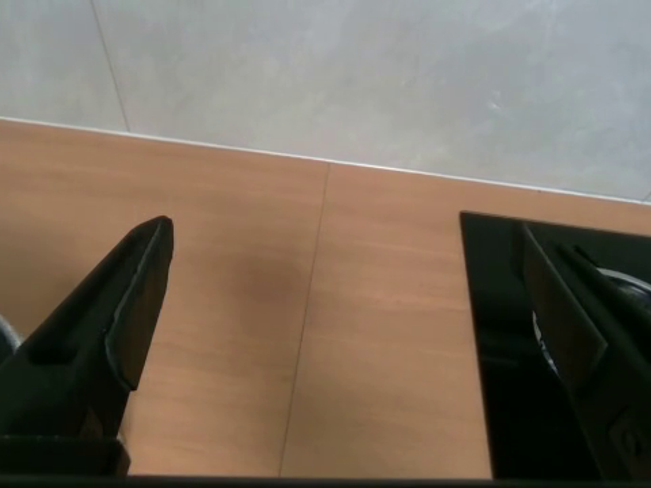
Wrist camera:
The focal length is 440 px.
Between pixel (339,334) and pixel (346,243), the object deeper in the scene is pixel (346,243).
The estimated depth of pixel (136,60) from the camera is 59 centimetres.
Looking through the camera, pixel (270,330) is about 50 centimetres away.
